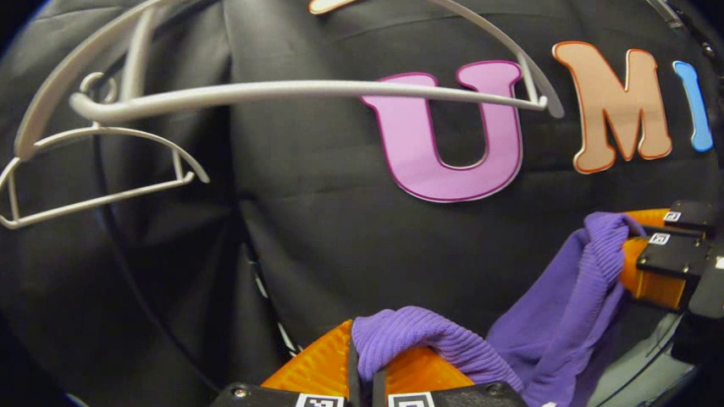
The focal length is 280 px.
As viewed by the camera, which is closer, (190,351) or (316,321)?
(190,351)

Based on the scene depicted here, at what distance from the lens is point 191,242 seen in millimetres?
460

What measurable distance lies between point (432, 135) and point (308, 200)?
30.1 centimetres

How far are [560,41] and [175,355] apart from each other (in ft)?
3.44

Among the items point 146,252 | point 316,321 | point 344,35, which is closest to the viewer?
point 146,252

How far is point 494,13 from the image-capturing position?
36.5cm

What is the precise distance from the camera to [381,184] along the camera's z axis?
21.23 inches

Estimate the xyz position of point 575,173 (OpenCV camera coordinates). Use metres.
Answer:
(0.436, -0.067, 0.425)

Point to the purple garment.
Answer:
[569,304]

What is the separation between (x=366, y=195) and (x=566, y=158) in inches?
16.91

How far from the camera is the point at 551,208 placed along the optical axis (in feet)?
1.49

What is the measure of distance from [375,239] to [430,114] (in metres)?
0.31

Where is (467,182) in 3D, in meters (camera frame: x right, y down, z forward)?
(0.204, -0.046, 0.497)

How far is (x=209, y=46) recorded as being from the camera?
0.47 m

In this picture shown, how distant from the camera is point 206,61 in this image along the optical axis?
471 mm

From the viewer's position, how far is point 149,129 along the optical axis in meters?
0.38

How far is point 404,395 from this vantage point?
63mm

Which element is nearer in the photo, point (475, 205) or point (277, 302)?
point (475, 205)
